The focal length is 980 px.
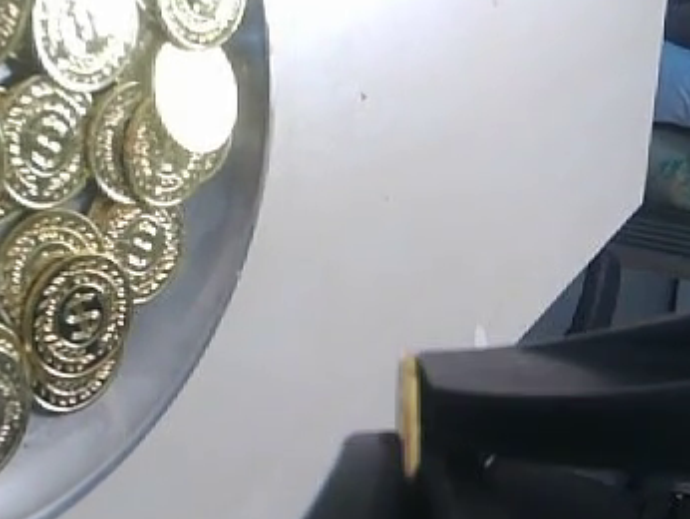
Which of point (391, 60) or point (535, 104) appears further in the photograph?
point (535, 104)

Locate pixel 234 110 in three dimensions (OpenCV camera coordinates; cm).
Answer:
(-3.3, -4.5, 29.9)

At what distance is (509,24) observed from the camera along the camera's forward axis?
520mm

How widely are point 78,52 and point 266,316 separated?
0.14 meters

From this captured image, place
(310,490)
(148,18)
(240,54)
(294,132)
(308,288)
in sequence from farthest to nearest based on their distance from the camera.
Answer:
(310,490) > (308,288) > (294,132) > (240,54) > (148,18)

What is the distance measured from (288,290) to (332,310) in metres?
0.04

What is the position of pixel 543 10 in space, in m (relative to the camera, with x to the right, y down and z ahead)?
(0.115, -0.144, 0.562)

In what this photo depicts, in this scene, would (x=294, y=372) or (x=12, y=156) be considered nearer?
(x=12, y=156)

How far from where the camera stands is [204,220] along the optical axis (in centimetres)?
30.6

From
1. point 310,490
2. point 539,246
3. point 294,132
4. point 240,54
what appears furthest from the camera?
point 539,246

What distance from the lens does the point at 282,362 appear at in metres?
0.38

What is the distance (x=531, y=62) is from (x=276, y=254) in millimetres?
262

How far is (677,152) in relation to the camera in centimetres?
313.4

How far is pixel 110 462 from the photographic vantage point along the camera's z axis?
0.914ft

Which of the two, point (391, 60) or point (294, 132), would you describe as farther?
point (391, 60)

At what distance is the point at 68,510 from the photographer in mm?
267

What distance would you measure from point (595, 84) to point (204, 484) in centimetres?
45.2

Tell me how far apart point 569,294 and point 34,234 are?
0.52m

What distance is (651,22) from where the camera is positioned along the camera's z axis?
31.09 inches

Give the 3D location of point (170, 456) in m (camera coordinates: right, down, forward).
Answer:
(-0.057, 0.064, 0.329)

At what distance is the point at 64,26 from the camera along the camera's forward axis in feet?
0.80

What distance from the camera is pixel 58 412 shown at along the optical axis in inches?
10.67

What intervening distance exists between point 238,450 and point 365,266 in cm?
10.2
